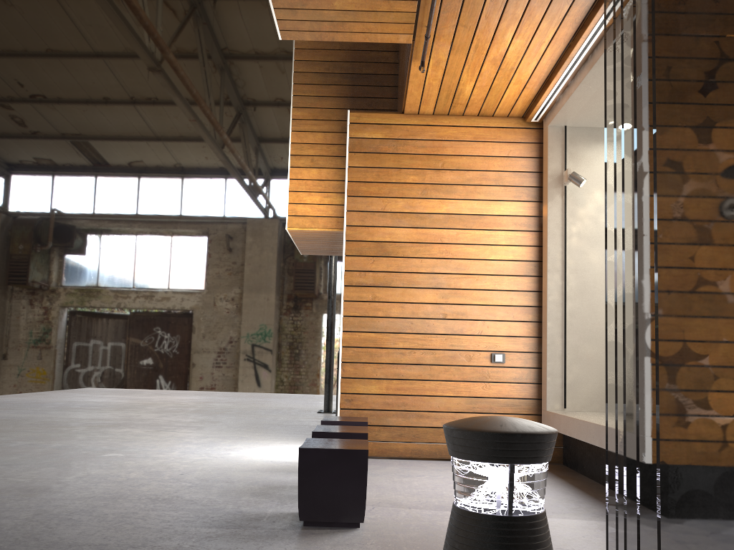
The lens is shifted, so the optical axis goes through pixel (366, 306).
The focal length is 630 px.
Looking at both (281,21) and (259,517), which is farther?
(281,21)

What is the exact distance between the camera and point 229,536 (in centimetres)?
292

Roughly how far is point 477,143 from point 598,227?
1.29 m

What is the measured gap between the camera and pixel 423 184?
565cm

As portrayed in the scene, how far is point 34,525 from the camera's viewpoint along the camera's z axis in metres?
3.02

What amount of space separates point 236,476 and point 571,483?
239 cm

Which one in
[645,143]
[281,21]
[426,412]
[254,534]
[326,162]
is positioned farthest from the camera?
[326,162]

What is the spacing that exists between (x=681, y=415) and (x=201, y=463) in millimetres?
4417

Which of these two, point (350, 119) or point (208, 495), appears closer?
point (208, 495)

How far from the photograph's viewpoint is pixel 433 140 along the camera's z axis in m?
5.69

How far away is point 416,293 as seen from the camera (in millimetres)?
5564

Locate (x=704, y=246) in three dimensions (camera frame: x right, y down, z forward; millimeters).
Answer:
(564, -100, 1062)

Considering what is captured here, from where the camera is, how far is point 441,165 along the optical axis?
567 centimetres

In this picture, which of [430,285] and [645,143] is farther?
[430,285]

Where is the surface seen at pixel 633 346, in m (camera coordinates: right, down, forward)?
(0.50, 0.07, 1.18)

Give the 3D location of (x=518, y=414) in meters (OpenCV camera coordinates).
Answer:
(1.31, 0.93, 5.49)

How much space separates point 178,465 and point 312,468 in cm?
209

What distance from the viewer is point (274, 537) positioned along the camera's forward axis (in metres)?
2.93

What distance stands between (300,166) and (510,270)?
2.65 m

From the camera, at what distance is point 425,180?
566cm

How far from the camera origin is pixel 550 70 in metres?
4.80

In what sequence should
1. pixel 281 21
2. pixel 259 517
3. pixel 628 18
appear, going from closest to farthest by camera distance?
1. pixel 628 18
2. pixel 259 517
3. pixel 281 21

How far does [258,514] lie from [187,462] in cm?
179
